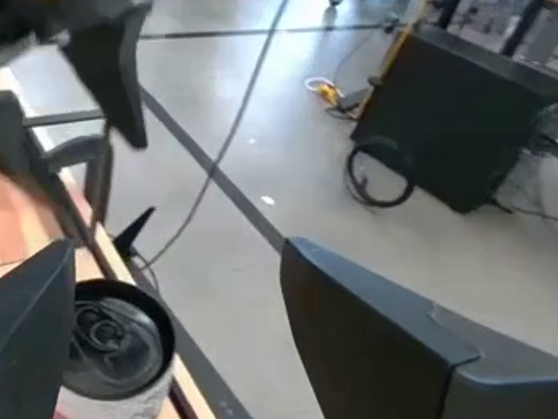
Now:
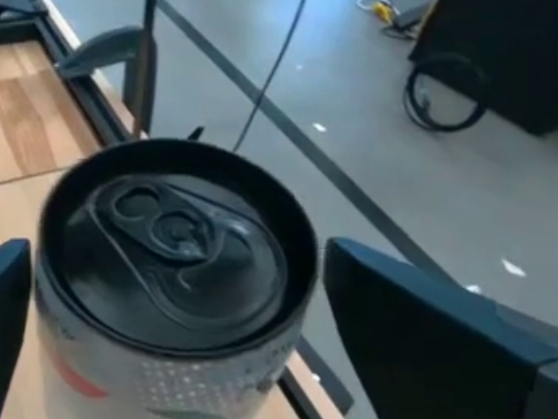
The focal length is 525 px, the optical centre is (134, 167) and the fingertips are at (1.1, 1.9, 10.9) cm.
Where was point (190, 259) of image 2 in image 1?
[110, 349]
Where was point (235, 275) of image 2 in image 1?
[134, 356]
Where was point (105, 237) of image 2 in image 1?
[71, 335]
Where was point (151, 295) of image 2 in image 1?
[91, 367]
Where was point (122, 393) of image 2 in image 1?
[74, 418]
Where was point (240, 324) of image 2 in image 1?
[136, 381]
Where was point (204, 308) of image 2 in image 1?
[117, 374]
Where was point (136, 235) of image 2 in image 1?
[84, 336]
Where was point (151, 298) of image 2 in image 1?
[91, 369]
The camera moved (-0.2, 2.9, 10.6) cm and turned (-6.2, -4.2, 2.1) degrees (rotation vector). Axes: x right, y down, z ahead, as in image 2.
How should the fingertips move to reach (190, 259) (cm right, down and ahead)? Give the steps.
Same point in image 1: (110, 349)
Lens distortion: small, but the point shifts too little to triangulate reliably
Estimated depth ≈ 9.6 cm
Right of the camera = (x - centre x) · depth / focal length = (190 - 134) · 9.6 / 525 = 1.0 cm
Down from the camera = (y - centre y) · depth / focal length = (259 - 167) · 9.6 / 525 = 1.7 cm
From the fingertips = (right, down, depth) - fingertips = (1.0, 1.7, 9.6) - (1.1, 1.9, 10.9) = (-0.1, -0.2, -1.3) cm
Is that point where the fingertips would close? yes
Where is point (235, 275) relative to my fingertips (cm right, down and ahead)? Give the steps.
Same point in image 1: (134, 356)
Lens distortion: small
Without the rotation = (134, 356) rotated by (6.2, 4.2, -2.1) degrees = (178, 294)
Disparity in x = 178 - 235 = -57 px
Pixels from centre = 178 - 134 = 44 px
Depth = (focal length · move right - pixels from centre · move ahead) / disparity = (525 · (-0.2) - 44 · 10.6) / (-57) = (-105 - 466.4) / (-57) = -571.4 / (-57) = 10.0 cm
Right of the camera = (x - centre x) · depth / focal length = (235 - 134) · 10.0 / 525 = 1.9 cm
Down from the camera = (y - centre y) · depth / focal length = (275 - 167) · 10.0 / 525 = 2.1 cm
From the fingertips = (right, down, depth) - fingertips = (1.9, 2.1, 10.0) - (1.1, 1.9, 10.9) = (0.8, 0.2, -0.9) cm
Is that point where the fingertips would close? yes
